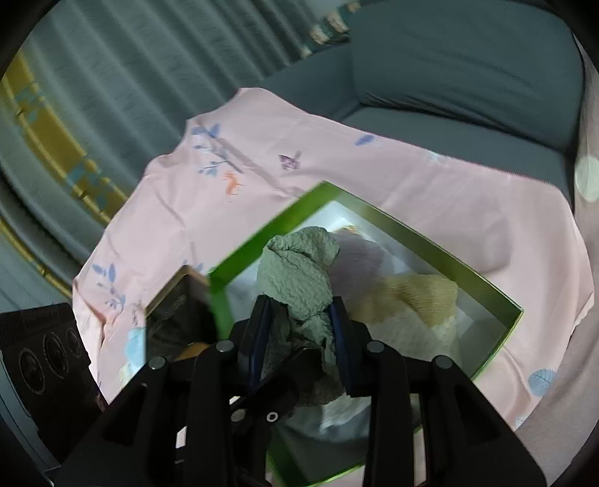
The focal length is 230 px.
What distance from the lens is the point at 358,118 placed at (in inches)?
22.56

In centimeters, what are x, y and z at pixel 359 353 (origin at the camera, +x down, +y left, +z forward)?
(3.9, -2.1, 7.4)

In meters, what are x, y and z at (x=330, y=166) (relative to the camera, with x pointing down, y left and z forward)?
(-0.153, -0.059, 0.431)

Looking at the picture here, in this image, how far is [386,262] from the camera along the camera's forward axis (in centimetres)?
24.6

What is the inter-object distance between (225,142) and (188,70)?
2.045 feet

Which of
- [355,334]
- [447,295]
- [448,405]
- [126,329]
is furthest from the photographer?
[126,329]

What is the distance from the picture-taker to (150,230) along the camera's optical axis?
22.16 inches

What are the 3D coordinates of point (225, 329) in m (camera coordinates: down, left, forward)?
(0.084, 0.075, 0.210)

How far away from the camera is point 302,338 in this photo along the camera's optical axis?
10.3 cm

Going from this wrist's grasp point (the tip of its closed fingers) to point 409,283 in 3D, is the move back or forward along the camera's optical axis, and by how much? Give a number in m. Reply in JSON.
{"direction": "forward", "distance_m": 0.045}

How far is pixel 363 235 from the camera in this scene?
278 millimetres

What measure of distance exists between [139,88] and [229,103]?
0.54 m

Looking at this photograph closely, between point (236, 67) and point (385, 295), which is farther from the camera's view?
point (236, 67)

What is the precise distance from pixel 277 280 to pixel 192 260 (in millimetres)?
439

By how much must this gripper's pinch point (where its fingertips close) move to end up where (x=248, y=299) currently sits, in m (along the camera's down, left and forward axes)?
(0.040, 0.075, 0.184)

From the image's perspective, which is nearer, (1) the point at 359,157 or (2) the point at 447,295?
(2) the point at 447,295

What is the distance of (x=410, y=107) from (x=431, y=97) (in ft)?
0.27

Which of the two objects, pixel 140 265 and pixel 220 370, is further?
pixel 140 265

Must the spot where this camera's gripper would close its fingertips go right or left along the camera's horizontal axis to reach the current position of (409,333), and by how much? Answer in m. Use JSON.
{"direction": "right", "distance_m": 0.075}

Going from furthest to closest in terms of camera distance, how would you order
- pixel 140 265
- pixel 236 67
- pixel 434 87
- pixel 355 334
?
pixel 236 67 > pixel 140 265 > pixel 434 87 > pixel 355 334

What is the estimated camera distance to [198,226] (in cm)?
54.9

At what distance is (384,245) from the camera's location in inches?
10.00

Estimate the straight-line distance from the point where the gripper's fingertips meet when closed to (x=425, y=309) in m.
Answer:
0.10

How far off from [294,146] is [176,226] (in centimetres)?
38.2

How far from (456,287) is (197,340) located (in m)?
0.24

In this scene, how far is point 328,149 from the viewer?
0.46 meters

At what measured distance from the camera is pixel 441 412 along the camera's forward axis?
1.72 inches
